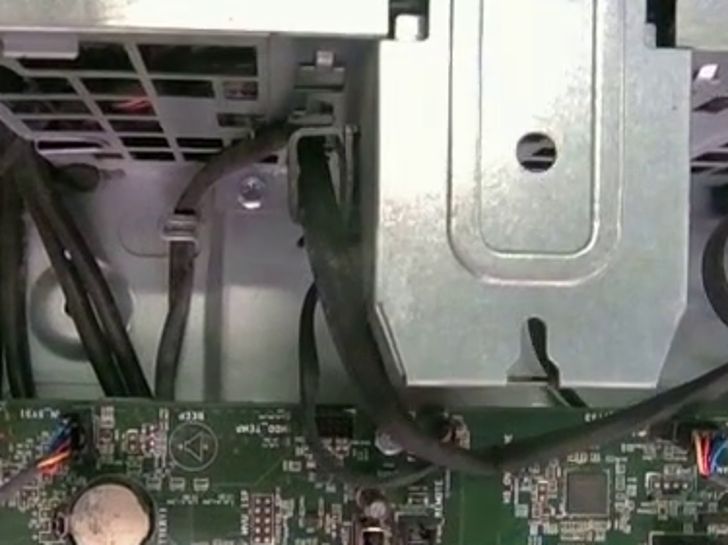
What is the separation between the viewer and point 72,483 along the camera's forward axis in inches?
7.35

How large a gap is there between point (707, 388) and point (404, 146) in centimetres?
11.9

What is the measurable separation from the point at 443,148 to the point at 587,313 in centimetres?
3.3

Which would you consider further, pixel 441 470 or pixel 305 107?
pixel 441 470

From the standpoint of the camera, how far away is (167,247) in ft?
0.695

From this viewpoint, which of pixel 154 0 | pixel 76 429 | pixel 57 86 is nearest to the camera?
pixel 154 0

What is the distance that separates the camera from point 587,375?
121mm

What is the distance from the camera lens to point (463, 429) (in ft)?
0.660

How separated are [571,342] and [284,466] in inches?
3.88

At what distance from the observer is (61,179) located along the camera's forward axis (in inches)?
8.10

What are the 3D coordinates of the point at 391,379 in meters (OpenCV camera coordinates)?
(0.004, 0.017, 0.125)

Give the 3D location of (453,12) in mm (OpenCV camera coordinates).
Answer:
(13, -39, 124)

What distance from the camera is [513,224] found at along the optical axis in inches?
4.77

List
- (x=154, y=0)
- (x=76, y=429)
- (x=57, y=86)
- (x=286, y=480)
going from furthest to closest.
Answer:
(x=286, y=480)
(x=76, y=429)
(x=57, y=86)
(x=154, y=0)

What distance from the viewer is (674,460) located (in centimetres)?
20.8

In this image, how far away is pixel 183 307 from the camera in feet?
0.686

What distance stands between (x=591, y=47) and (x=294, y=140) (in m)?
0.051

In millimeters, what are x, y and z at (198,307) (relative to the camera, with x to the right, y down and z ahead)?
(-46, 10, 210)

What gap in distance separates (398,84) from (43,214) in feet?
0.388

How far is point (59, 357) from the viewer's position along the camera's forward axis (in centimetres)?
20.5

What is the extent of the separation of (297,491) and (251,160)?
84mm

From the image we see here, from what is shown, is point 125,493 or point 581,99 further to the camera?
point 125,493

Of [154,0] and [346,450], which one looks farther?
[346,450]
